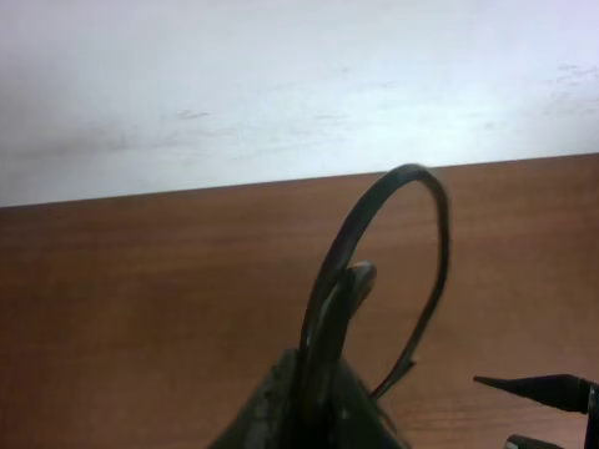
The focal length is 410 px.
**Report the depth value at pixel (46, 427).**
Pixel (46, 427) sits about 54.2 cm away.

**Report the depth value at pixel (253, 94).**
Pixel (253, 94) sits about 55.1 cm away.

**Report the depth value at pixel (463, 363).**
Pixel (463, 363) sits about 55.2 cm away.

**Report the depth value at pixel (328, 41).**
Pixel (328, 41) sits about 48.7 cm away.

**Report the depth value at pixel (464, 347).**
Pixel (464, 347) sits about 56.2 cm away.

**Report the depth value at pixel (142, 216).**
Pixel (142, 216) sits about 70.1 cm away.

